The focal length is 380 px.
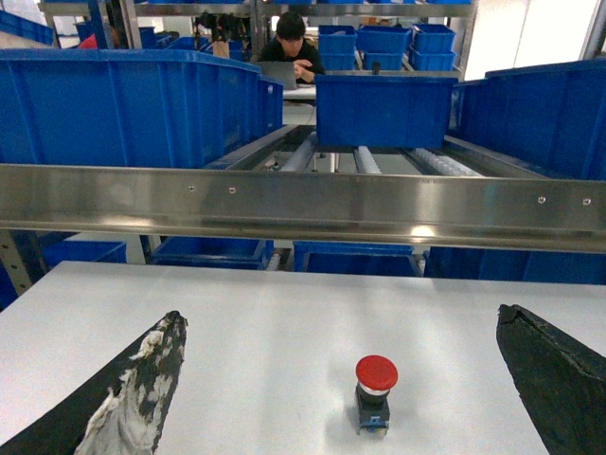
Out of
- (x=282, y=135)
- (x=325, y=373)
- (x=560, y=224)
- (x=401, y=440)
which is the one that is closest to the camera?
(x=401, y=440)

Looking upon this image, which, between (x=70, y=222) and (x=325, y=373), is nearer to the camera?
(x=325, y=373)

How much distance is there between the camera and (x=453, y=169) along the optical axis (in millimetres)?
689

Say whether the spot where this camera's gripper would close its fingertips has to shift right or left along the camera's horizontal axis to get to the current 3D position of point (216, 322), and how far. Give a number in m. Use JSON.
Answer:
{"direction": "left", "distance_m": 0.134}

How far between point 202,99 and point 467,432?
51.8cm

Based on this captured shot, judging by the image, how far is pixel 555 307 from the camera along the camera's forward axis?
547 millimetres

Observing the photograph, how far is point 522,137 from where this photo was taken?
0.72 m

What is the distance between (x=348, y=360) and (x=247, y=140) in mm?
545

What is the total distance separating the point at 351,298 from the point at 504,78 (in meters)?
0.60

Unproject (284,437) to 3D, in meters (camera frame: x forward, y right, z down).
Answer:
(0.370, -0.025, 0.195)

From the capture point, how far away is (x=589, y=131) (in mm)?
525

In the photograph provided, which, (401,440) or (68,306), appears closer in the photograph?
(401,440)

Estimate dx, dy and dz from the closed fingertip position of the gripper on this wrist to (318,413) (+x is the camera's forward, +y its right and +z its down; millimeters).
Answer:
(292, 0, 160)

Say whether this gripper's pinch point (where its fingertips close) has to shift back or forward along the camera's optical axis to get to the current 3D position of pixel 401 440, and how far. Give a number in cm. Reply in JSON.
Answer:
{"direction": "forward", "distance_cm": 26.7}

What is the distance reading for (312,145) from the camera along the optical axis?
3.288 feet

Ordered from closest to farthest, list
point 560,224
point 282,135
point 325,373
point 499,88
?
point 325,373
point 560,224
point 499,88
point 282,135

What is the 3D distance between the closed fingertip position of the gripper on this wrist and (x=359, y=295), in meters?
0.47

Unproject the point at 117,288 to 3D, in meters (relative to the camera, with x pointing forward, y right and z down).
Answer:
(0.576, -0.290, 0.079)

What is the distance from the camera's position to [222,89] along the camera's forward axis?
616 millimetres

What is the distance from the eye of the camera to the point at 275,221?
0.54m

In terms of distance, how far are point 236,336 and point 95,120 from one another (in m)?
0.34

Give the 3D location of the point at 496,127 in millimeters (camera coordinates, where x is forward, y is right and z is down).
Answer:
(834, 407, -239)

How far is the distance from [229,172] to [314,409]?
30.7 cm

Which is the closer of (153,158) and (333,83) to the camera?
(153,158)

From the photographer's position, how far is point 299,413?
39.2cm

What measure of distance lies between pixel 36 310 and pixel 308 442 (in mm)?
426

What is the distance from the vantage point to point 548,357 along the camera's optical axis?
8.4 cm
